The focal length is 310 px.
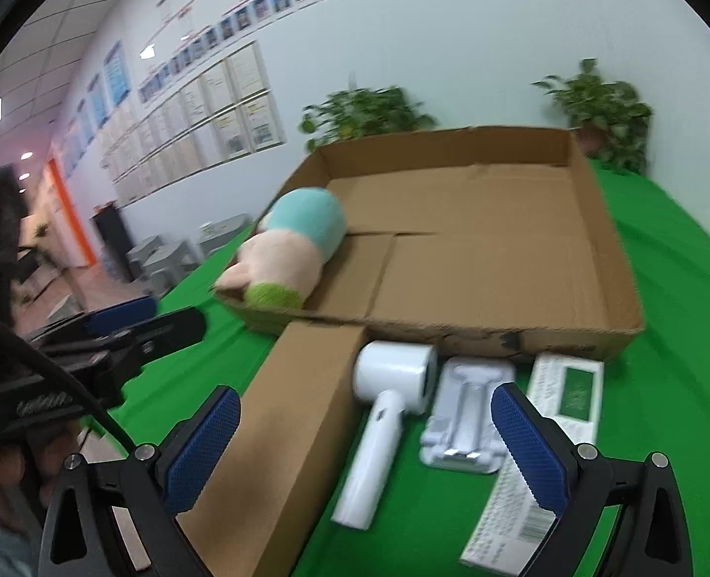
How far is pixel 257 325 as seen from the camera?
36.9cm

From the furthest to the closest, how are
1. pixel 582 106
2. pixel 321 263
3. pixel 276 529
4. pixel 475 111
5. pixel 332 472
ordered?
pixel 475 111 → pixel 582 106 → pixel 321 263 → pixel 332 472 → pixel 276 529

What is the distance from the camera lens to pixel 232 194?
2.060 metres

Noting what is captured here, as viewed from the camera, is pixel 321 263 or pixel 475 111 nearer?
pixel 321 263

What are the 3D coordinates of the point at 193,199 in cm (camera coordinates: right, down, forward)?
(-138.8, -76.5, 227.4)

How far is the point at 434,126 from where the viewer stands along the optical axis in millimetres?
1246

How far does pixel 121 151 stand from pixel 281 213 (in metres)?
3.518

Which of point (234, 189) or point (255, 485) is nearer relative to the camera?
point (255, 485)

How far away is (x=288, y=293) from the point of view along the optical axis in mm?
348

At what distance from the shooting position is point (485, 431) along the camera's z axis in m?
0.195

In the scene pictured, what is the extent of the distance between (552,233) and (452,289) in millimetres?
174

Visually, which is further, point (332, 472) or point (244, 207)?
point (244, 207)

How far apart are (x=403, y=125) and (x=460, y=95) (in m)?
0.318

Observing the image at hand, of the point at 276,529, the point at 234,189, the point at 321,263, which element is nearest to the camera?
the point at 276,529

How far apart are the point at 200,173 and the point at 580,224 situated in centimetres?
246.8

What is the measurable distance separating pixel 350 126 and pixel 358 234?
879 mm

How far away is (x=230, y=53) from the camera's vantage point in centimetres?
141.5

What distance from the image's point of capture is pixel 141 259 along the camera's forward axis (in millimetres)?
2526

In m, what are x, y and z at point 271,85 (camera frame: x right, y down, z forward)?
(-0.501, -1.203, 1.460)

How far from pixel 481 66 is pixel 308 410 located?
1.419 metres

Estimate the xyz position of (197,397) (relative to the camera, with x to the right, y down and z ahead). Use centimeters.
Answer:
(-19.4, 13.3, 32.0)

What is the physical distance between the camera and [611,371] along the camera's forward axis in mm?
217

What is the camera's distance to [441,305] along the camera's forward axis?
33.4 centimetres
